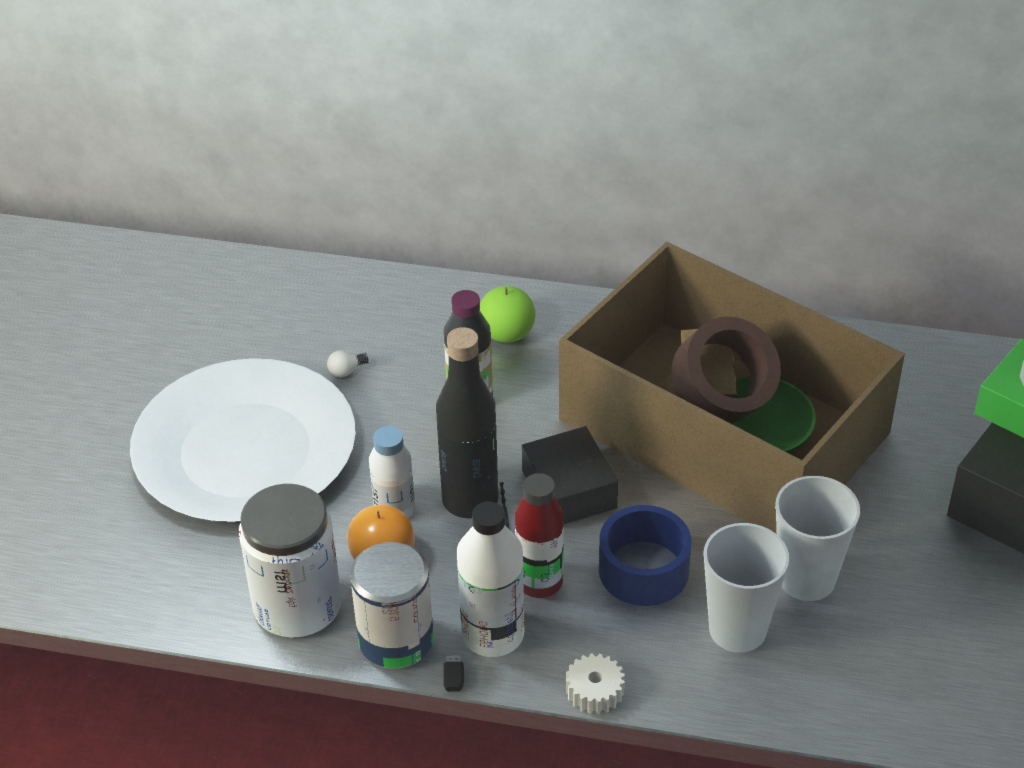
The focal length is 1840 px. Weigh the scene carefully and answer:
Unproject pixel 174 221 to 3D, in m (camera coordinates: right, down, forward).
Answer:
(-0.462, -0.223, 2.522)

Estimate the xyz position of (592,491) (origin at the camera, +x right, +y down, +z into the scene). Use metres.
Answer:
(0.083, 0.111, 1.896)

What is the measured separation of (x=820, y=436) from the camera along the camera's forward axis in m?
1.995

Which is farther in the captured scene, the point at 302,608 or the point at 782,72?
the point at 782,72

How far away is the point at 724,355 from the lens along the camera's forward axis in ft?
6.540

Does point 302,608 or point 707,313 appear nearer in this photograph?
point 302,608

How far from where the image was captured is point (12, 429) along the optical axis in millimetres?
2027

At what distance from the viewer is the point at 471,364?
179.1 cm

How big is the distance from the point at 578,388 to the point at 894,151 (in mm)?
533

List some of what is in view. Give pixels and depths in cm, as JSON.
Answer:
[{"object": "gear", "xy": [595, 683], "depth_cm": 174.7}, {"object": "bottle", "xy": [391, 471], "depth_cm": 186.7}]

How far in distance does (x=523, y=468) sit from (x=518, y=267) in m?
0.551

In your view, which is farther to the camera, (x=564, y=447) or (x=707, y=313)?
(x=707, y=313)

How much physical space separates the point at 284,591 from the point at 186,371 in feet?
1.374

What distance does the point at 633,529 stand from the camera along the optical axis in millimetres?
1882

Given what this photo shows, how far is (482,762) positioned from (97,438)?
0.727 meters

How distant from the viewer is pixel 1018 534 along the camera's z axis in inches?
73.40

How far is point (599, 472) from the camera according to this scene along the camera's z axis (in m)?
1.909

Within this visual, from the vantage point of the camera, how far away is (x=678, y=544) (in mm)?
1864
